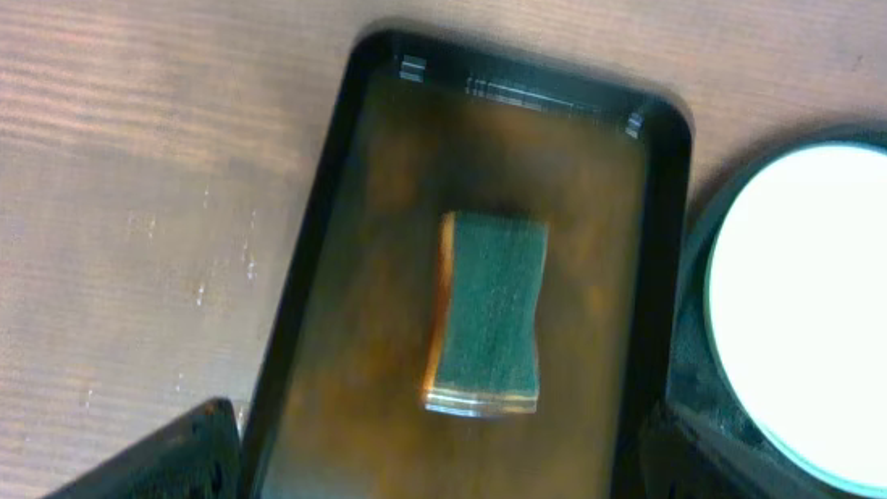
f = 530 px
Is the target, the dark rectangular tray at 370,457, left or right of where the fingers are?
Left, that's it.
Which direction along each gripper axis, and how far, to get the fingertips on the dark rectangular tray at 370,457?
You'd move 3.5 cm left, 13.9 cm down and 11.6 cm forward.
